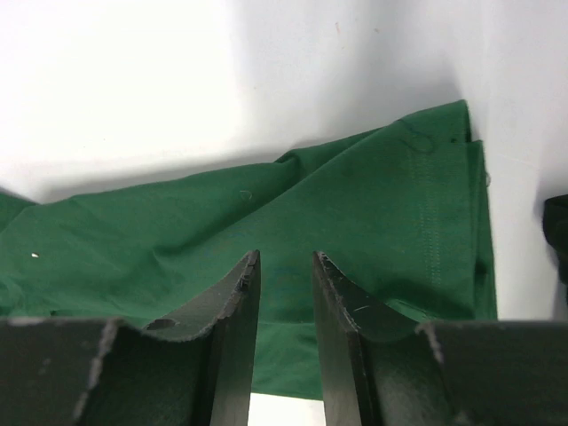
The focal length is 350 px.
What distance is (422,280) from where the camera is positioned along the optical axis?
190mm

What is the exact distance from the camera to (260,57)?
0.196m

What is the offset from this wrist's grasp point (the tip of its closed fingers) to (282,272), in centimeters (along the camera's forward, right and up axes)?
(8.0, -0.2, -2.1)

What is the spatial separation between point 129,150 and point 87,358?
0.839 ft

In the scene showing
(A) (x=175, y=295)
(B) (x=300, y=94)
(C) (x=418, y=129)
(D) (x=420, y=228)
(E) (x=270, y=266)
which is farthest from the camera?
(A) (x=175, y=295)

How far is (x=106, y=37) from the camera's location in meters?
0.229

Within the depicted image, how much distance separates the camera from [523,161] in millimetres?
169

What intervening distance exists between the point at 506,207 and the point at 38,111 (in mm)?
342

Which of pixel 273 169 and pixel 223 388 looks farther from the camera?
pixel 273 169

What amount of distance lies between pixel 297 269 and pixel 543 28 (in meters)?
0.172

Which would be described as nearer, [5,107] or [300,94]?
[300,94]

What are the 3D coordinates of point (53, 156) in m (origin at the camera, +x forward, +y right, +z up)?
(0.293, -0.200, 0.050)

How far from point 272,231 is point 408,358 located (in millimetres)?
175

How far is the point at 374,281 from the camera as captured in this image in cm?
20.6

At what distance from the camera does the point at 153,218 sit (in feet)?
0.843

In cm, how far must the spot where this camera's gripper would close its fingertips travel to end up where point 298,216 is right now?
5.3

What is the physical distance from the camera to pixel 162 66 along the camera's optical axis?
22.1 centimetres

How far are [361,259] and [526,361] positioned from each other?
0.173 metres

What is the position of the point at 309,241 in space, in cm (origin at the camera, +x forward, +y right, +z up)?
(20.8, 1.3, -1.6)

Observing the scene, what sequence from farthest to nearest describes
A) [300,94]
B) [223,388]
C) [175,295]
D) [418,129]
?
[175,295], [300,94], [418,129], [223,388]

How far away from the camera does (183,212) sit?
24.2cm

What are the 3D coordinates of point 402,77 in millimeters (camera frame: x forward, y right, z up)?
(174, 58, 69)

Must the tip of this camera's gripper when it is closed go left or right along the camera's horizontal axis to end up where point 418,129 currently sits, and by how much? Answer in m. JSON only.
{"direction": "right", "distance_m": 0.059}

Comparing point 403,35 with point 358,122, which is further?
point 358,122

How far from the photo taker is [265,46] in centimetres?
19.3

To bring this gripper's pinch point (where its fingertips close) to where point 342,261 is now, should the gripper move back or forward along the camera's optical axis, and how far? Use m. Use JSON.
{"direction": "forward", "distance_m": 0.059}

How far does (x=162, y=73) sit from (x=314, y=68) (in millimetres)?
103
